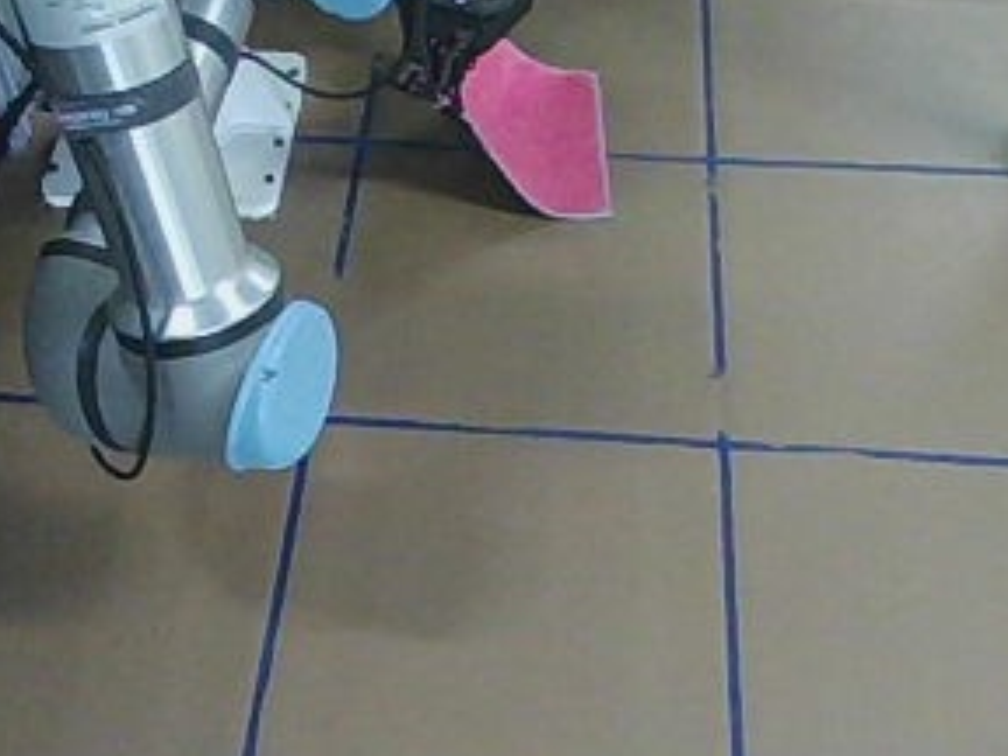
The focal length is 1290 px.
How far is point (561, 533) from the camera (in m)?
1.177
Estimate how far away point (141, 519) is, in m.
1.187
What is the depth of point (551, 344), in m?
1.310
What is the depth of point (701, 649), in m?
1.112
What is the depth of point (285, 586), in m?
1.149
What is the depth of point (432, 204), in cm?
142.2
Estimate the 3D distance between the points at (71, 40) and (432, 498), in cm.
58.4
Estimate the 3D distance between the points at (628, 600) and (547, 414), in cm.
21.6
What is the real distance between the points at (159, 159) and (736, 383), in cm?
68.5
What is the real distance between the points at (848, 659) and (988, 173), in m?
0.657
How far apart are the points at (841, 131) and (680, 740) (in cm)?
79.7
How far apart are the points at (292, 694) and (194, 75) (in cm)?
53.8
